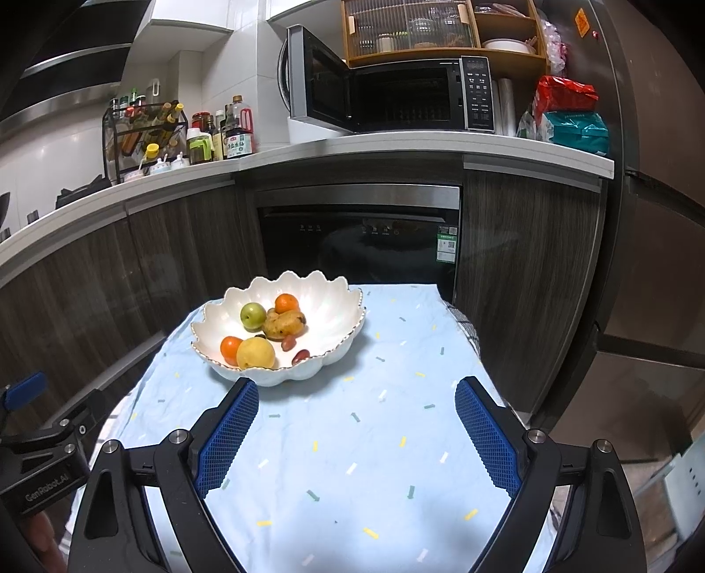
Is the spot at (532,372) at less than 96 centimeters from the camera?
Yes.
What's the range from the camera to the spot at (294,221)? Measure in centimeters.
72.8 centimeters.
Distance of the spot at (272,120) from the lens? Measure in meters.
0.812 meters.
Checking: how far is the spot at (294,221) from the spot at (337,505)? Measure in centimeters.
68.9 centimeters.
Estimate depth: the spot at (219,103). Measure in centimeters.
78.4 centimeters.
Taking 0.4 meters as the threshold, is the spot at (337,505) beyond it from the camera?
No.
